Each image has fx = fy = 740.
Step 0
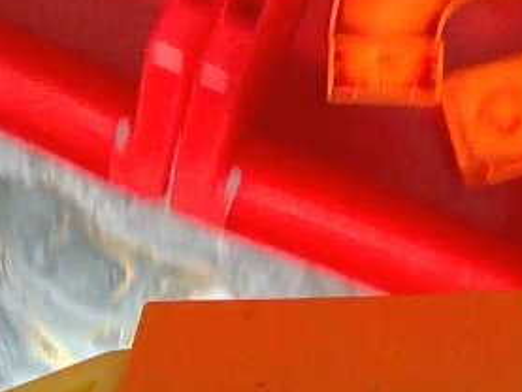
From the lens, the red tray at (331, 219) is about 182 millimetres away.
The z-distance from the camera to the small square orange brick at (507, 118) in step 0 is 204 millimetres.
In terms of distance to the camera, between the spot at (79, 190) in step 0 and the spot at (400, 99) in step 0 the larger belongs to the spot at (79, 190) in step 0.
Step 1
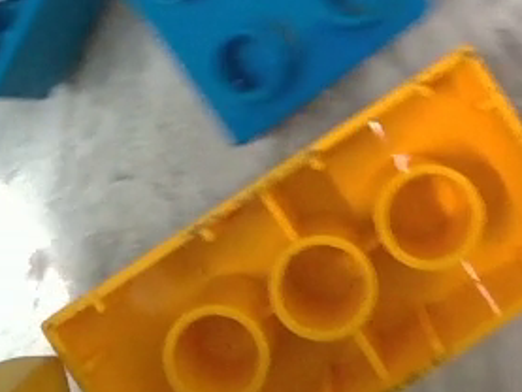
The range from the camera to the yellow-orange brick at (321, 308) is 97 millimetres.
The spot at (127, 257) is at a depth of 119 millimetres.
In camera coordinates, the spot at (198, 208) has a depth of 116 millimetres.
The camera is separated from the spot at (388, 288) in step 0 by 194 millimetres.
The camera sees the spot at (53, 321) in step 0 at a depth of 241 millimetres.
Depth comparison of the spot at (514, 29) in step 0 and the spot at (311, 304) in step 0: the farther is the spot at (514, 29) in step 0.
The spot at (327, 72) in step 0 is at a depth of 218 millimetres.
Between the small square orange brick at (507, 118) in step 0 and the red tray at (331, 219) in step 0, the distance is 64 millimetres.
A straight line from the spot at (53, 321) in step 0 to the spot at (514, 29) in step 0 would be 168 millimetres long.
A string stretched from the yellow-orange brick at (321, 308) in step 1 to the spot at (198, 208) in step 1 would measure 29 millimetres.
